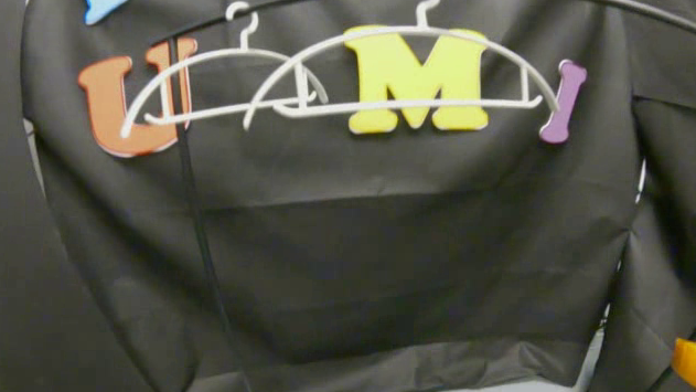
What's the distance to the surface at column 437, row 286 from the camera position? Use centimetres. 97.6
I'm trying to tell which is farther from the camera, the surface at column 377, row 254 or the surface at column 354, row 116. surface at column 377, row 254
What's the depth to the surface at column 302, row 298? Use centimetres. 93.0
